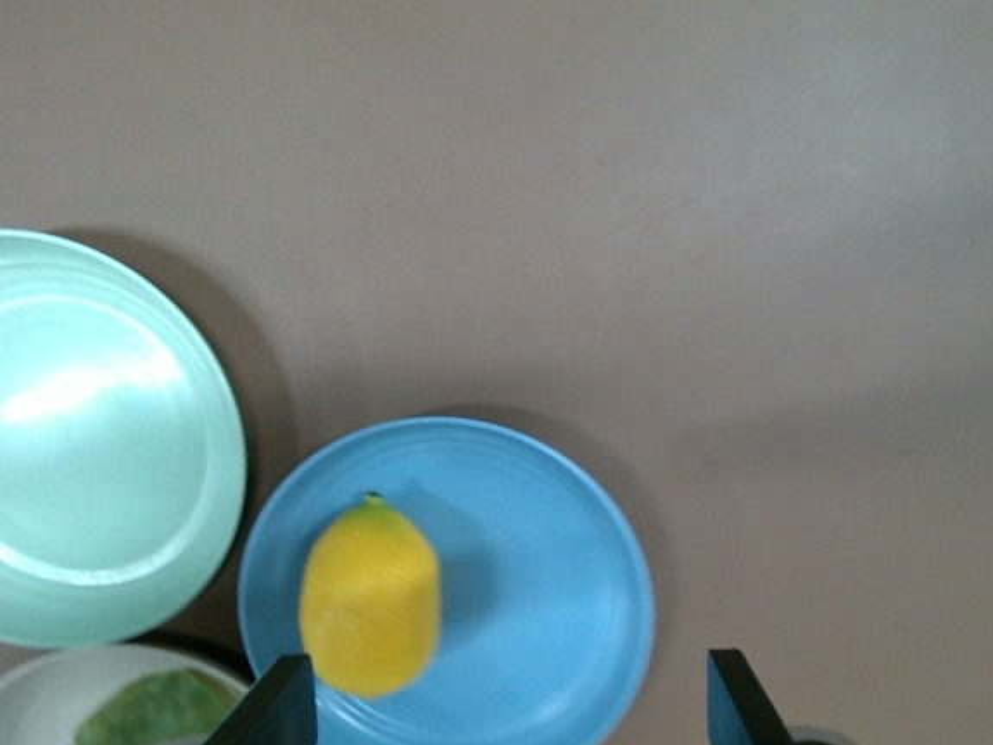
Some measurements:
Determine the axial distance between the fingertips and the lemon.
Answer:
4.6 inches
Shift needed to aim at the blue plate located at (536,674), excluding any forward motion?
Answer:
right by 0.1 inches; down by 3.6 inches
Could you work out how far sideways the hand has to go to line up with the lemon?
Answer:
left by 2.6 inches
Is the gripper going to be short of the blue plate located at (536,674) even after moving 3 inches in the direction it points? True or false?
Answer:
true
